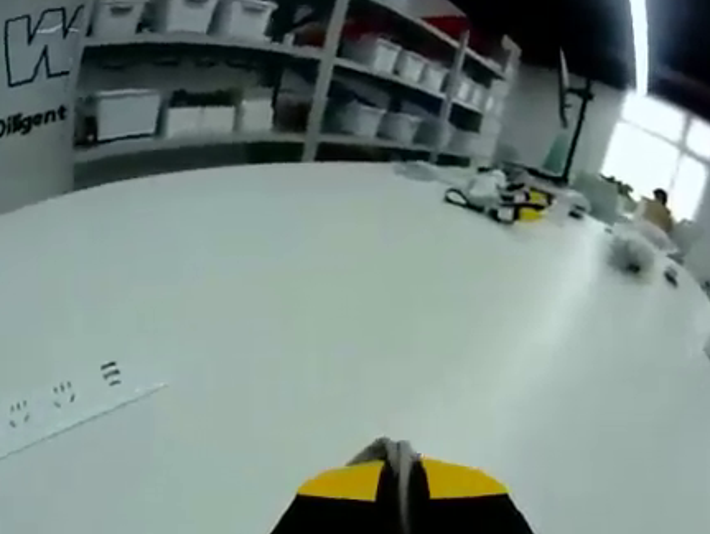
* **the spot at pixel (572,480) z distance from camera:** 16.5 centimetres
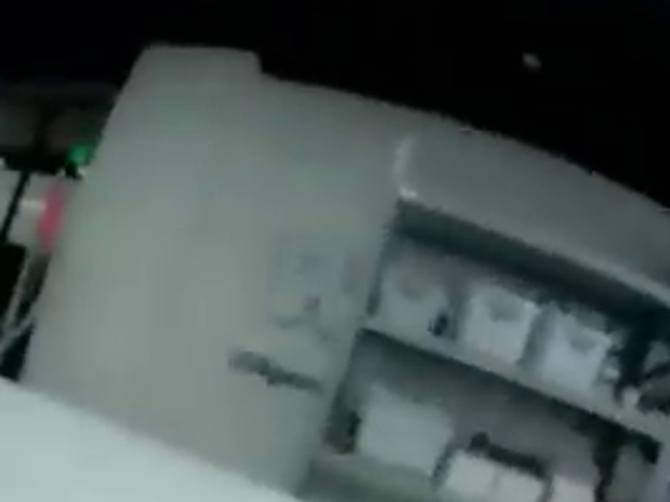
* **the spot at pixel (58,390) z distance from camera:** 281.2 centimetres
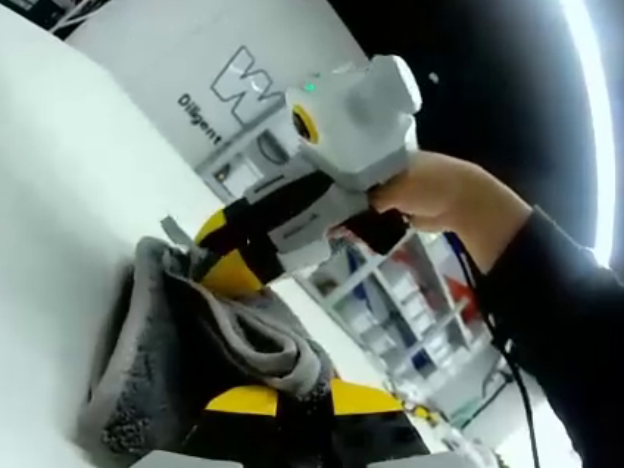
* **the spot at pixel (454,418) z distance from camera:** 173.6 centimetres
